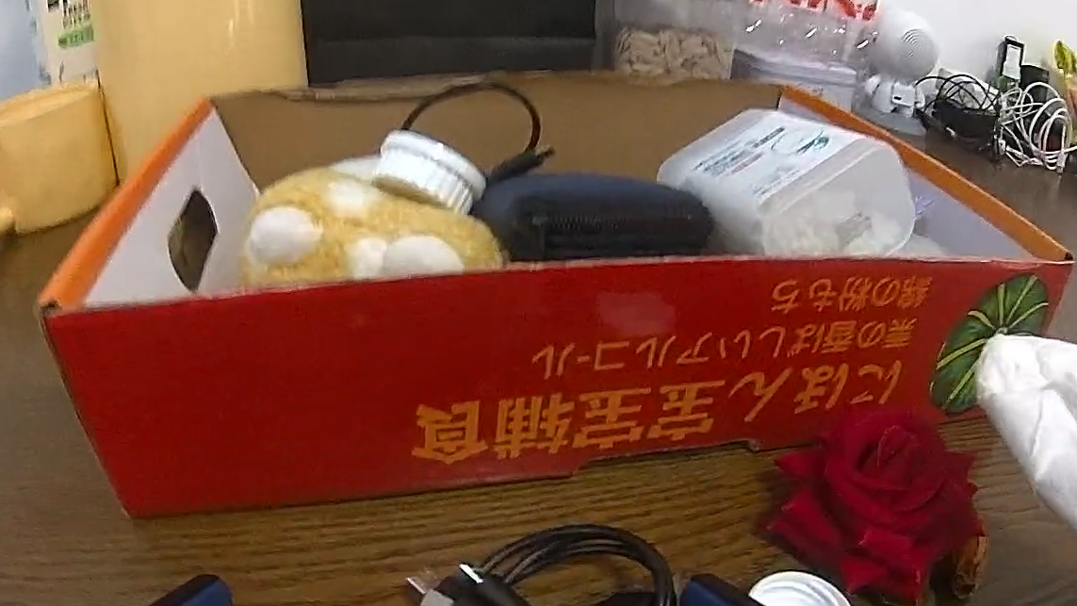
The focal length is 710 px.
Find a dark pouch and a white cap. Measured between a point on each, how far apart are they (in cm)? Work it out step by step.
Dark pouch: at (542, 218), depth ≈ 21.5 cm
White cap: at (416, 167), depth ≈ 23.0 cm
Offset across the image ≈ 4.6 cm
Depth offset = 23.0 − 21.5 = 1.5 cm
Total distance = √(offset across the image² + depth offset²) = √(4.6² + 1.5²) = 4.8 cm
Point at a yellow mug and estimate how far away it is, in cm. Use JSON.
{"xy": [39, 157], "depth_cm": 35.7}
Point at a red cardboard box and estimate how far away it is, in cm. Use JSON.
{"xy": [212, 396], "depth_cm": 16.4}
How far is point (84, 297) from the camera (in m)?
0.16
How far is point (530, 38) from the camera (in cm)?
49.7
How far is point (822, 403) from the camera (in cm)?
19.6
